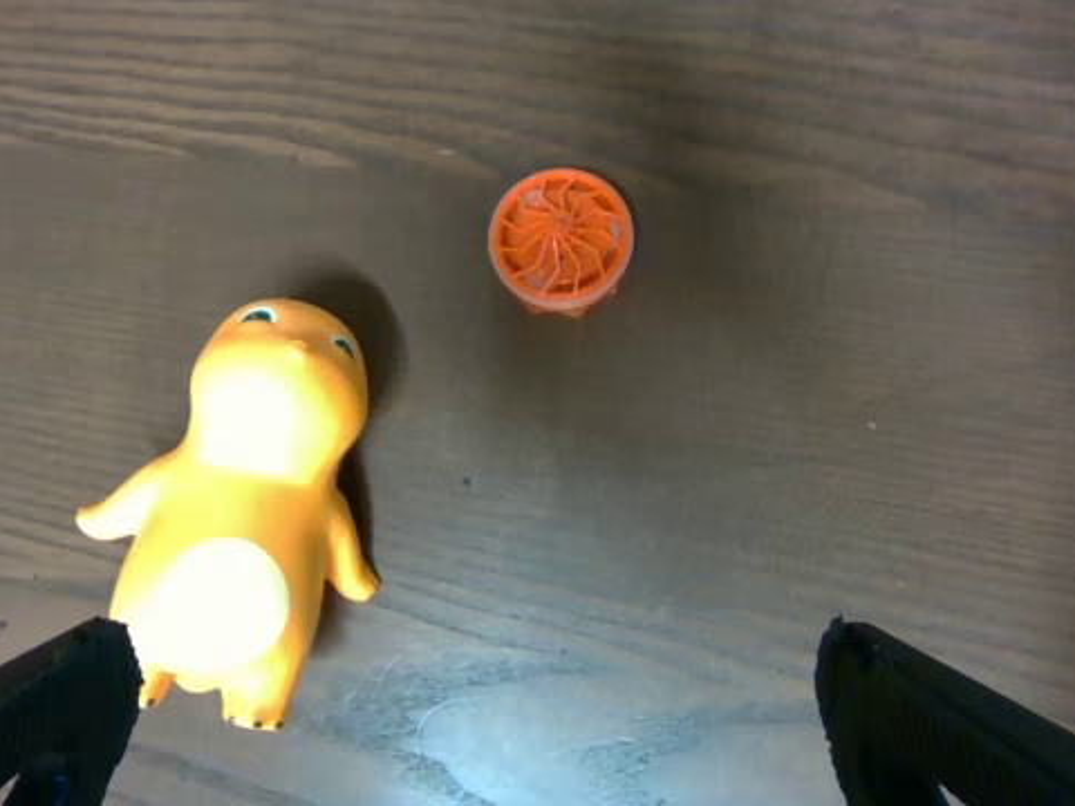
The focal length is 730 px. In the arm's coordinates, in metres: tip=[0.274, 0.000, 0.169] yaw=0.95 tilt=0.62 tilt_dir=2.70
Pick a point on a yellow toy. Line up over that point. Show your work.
Yellow toy: at (231, 507)
Spot straight below the gripper: (527, 569)
Error right in the picture ≈ -0.090 m
Error up in the picture ≈ 0.021 m
Picture right, in the arm's axes = (cos(yaw), sin(yaw)) = (cos(0.95), sin(0.95)) = (0.582, 0.813)
Picture up, in the arm's axes = (-sin(yaw), cos(yaw)) = (-0.813, 0.582)
Move = error right · picture right + error up · picture up = -0.090 · (0.582, 0.813) + 0.021 · (-0.813, 0.582) = (-0.069, -0.061) m
Target = tip + move = (0.274, 0.000) + (-0.069, -0.061) = (0.205, -0.061) m
Distance to move = √((-0.069)² + (-0.061)²) = 0.092 m
Lined up already (within 0.02 m)? 0.092 ≥ 0.02, so no
